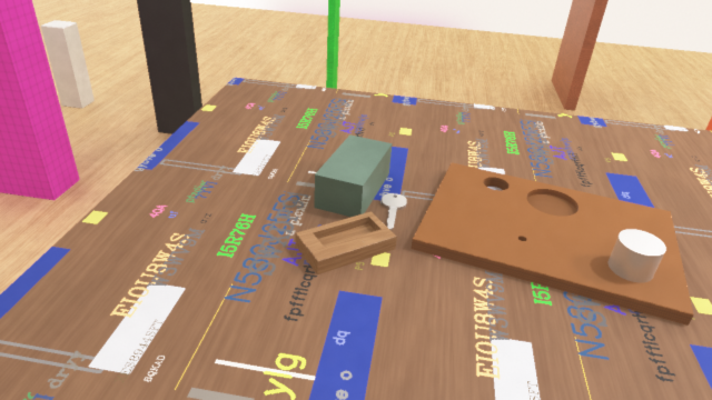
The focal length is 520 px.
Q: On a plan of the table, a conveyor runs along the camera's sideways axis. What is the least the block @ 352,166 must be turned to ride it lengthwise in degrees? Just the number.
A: 70
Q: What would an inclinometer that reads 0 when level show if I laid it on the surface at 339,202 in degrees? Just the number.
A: 90
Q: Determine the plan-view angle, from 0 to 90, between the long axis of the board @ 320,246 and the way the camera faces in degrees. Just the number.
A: 58
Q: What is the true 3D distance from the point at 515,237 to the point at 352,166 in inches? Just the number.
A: 5.8
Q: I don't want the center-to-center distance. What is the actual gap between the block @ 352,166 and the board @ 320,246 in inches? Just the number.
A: 0.4
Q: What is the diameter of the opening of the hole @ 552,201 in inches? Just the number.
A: 1.8
